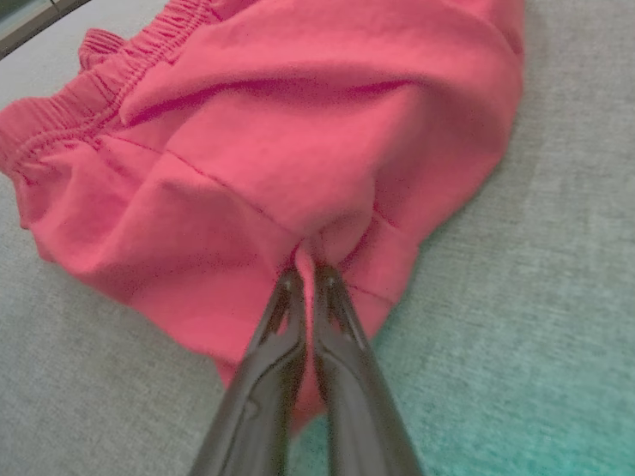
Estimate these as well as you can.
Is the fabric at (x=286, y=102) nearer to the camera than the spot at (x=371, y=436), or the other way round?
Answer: The spot at (x=371, y=436)
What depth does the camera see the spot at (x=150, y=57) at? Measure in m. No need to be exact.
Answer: 0.15 metres
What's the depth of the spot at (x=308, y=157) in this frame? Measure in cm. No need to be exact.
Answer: 10 centimetres
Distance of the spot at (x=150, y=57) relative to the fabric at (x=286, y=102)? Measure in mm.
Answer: 67 millimetres
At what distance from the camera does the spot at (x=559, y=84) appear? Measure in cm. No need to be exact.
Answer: 13 centimetres
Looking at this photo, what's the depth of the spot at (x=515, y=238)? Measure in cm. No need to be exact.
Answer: 10 centimetres
